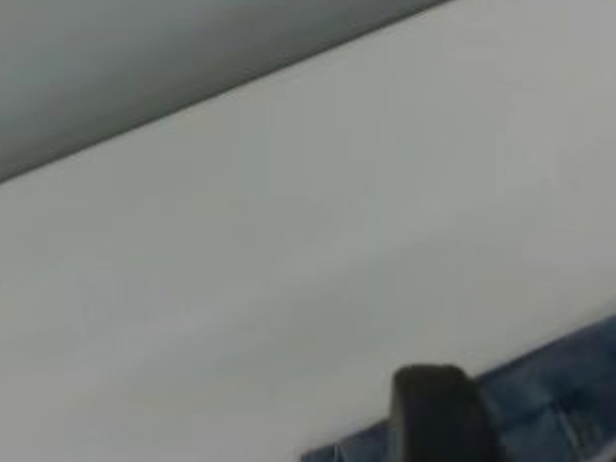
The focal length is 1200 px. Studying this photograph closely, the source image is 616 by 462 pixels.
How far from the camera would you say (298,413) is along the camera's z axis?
500 millimetres

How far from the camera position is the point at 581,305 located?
1.666ft

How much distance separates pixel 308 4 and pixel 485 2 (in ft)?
0.331

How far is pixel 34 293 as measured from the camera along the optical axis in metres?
0.560

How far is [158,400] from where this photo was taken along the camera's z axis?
515 mm

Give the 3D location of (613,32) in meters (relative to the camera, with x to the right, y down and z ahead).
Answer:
(0.145, -0.096, 0.592)

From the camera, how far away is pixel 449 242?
53.7 cm

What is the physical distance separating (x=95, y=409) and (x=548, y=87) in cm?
25.7

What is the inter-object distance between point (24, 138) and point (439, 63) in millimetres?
228

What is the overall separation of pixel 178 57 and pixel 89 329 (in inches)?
7.01

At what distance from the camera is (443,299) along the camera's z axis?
1.711 ft

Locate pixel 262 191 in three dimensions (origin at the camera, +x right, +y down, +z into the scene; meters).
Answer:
(-0.021, -0.019, 0.572)

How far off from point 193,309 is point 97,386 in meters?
0.054

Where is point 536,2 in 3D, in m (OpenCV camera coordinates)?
(0.113, -0.114, 0.611)

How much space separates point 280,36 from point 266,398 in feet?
0.803

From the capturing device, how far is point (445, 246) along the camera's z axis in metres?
0.537

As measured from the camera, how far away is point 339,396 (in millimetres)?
502

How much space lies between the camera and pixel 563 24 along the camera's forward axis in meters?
0.599
